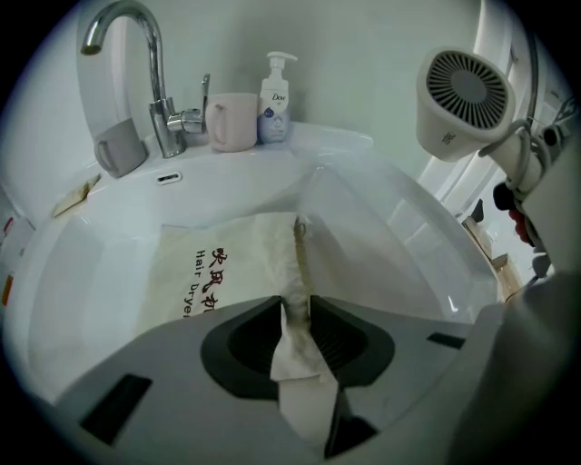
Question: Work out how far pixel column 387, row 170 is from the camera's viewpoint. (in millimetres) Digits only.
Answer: 290

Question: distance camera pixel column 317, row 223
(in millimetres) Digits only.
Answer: 261

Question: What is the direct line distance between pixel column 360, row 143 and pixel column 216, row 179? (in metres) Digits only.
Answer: 0.399

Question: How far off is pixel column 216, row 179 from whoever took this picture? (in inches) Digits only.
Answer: 8.6

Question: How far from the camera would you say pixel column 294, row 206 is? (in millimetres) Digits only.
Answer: 298

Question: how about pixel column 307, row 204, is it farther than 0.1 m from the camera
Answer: Yep.

